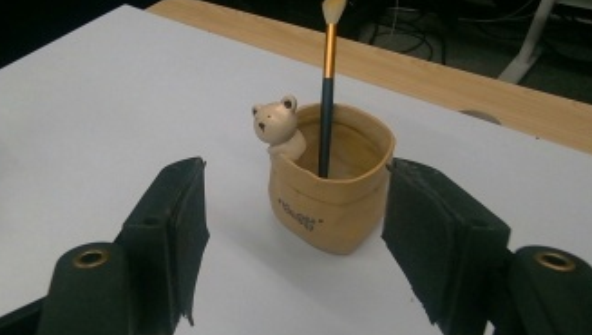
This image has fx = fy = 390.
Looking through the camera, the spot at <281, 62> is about 45.8 centimeters away.
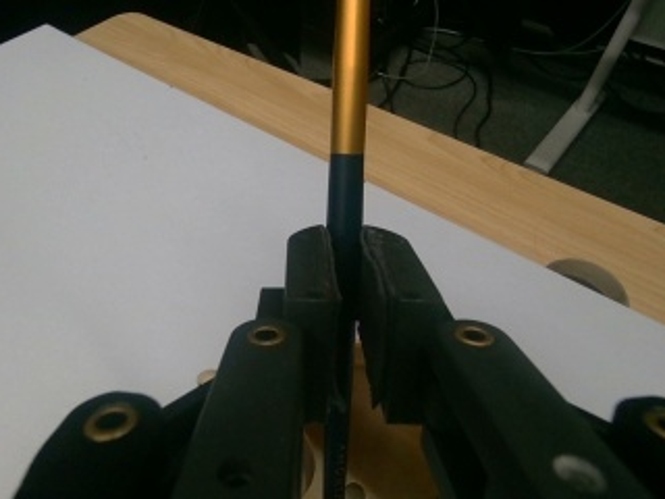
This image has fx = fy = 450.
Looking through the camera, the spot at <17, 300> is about 25.0 centimeters away.
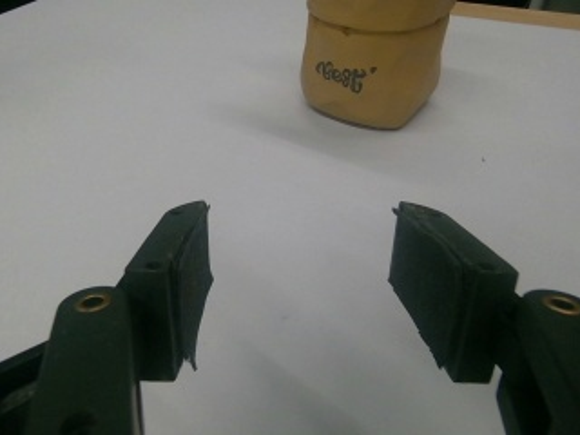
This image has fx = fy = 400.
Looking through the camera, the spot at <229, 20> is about 39.5 centimeters away.
